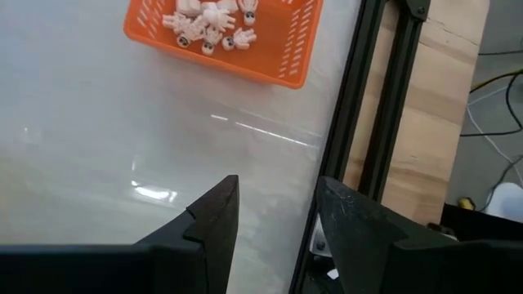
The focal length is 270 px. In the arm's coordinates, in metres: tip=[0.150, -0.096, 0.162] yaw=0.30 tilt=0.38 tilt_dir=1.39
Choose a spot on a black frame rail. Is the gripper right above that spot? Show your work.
Black frame rail: pixel (395, 77)
Spot straight below the gripper: (239, 159)
Offset right in the picture ≈ 0.179 m
Offset up in the picture ≈ 0.094 m
Picture right, in the arm's axes = (cos(yaw), sin(yaw)) = (cos(0.30), sin(0.30)) = (0.955, 0.296)
Picture up, in the arm's axes = (-sin(yaw), cos(yaw)) = (-0.296, 0.955)
Move = offset right * picture right + offset up * picture up = 0.179 * (0.955, 0.296) + 0.094 * (-0.296, 0.955) = (0.143, 0.143) m
Goal = tip + move = (0.150, -0.096) + (0.143, 0.143) = (0.293, 0.047) m
Length of the move = sqrt(0.143^2 + 0.143^2) = 0.202 m
Lined up (within 0.02 m)? 0.202 >= 0.02, so no
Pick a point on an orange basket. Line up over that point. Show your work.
Orange basket: pixel (273, 64)
Spot straight below the gripper: (239, 159)
Offset right in the picture ≈ 0.034 m
Offset up in the picture ≈ 0.101 m
Picture right, in the arm's axes = (cos(yaw), sin(yaw)) = (cos(0.30), sin(0.30)) = (0.955, 0.296)
Picture up, in the arm's axes = (-sin(yaw), cos(yaw)) = (-0.296, 0.955)
Move = offset right * picture right + offset up * picture up = 0.034 * (0.955, 0.296) + 0.101 * (-0.296, 0.955) = (0.003, 0.107) m
Goal = tip + move = (0.150, -0.096) + (0.003, 0.107) = (0.153, 0.011) m
Length of the move = sqrt(0.003^2 + 0.107^2) = 0.107 m
Already lined up (within 0.02 m)? 0.107 >= 0.02, so no
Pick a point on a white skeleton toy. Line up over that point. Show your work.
White skeleton toy: pixel (243, 37)
Spot straight below the gripper: (239, 159)
Offset right in the picture ≈ 0.001 m
Offset up in the picture ≈ 0.123 m
Picture right, in the arm's axes = (cos(yaw), sin(yaw)) = (cos(0.30), sin(0.30)) = (0.955, 0.296)
Picture up, in the arm's axes = (-sin(yaw), cos(yaw)) = (-0.296, 0.955)
Move = offset right * picture right + offset up * picture up = 0.001 * (0.955, 0.296) + 0.123 * (-0.296, 0.955) = (-0.035, 0.118) m
Goal = tip + move = (0.150, -0.096) + (-0.035, 0.118) = (0.115, 0.022) m
Length of the move = sqrt((-0.035)^2 + 0.118^2) = 0.123 m
Already lined up (within 0.02 m)? 0.123 >= 0.02, so no
